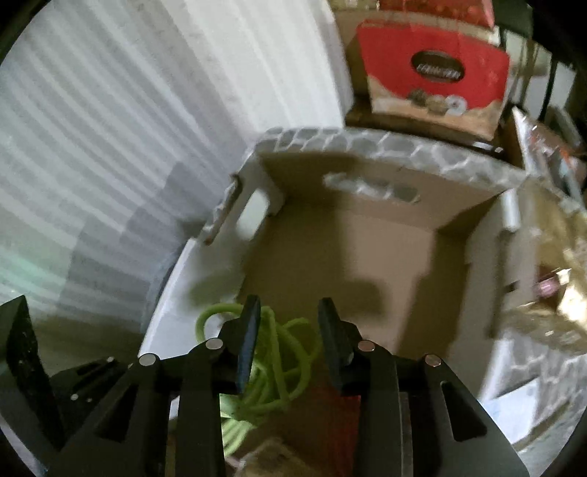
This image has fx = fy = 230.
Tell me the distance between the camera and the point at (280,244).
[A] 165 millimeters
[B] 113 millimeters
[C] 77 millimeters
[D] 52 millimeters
[A]
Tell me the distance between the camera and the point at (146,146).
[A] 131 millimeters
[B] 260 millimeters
[B]
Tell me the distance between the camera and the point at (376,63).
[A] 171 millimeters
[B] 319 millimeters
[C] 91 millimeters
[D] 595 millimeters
[B]
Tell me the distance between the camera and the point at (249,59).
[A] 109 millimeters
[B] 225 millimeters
[B]
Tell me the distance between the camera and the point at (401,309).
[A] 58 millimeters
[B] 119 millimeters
[B]
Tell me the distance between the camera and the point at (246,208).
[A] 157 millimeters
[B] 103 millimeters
[A]
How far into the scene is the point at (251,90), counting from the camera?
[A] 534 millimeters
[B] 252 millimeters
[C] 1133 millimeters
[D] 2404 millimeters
[B]
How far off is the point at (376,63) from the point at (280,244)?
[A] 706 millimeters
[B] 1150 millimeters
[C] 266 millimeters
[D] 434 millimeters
[D]
